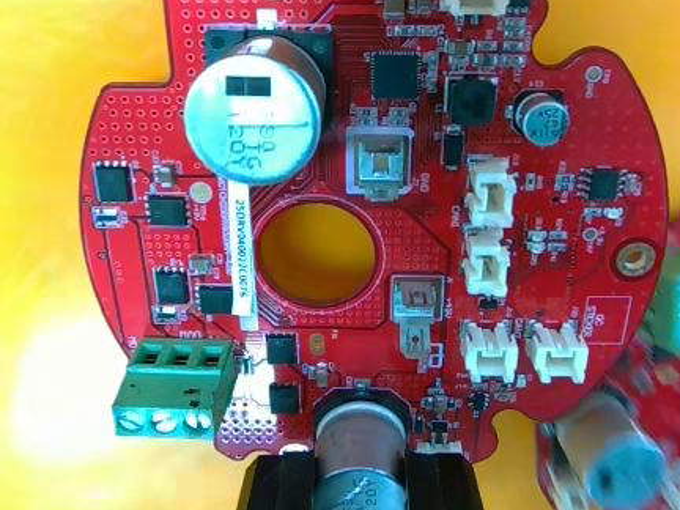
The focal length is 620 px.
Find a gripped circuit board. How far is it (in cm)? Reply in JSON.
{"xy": [504, 225], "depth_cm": 9.7}
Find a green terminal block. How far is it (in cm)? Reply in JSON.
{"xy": [161, 388], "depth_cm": 9.9}
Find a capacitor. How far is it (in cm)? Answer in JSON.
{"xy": [361, 457], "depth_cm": 9.9}
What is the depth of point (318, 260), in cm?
11.8
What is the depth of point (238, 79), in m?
0.078
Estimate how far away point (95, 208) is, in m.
0.099
